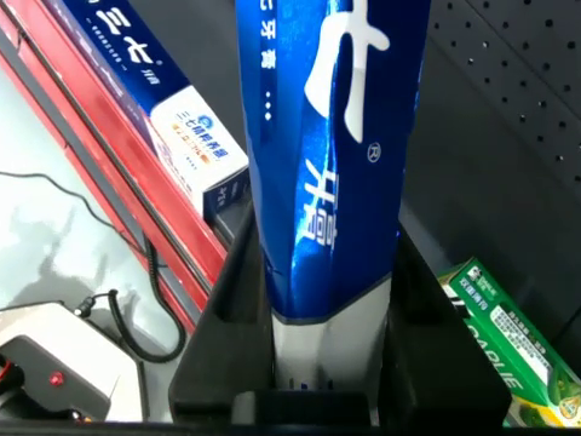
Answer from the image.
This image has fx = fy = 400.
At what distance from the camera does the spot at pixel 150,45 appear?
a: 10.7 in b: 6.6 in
a

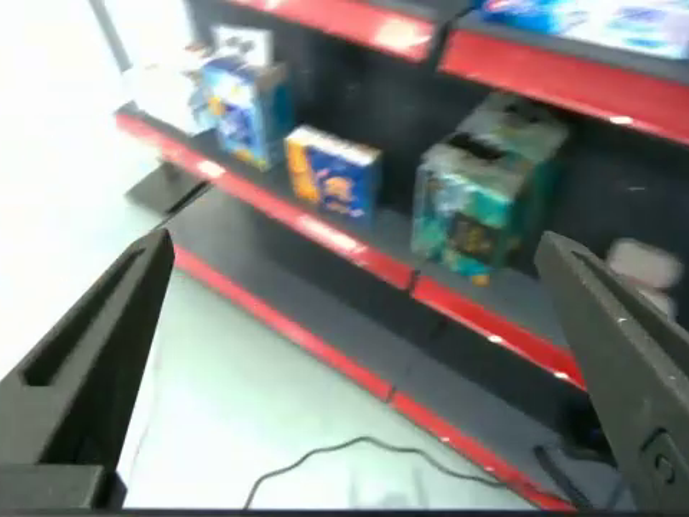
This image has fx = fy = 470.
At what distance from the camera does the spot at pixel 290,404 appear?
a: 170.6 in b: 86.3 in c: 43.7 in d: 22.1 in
c

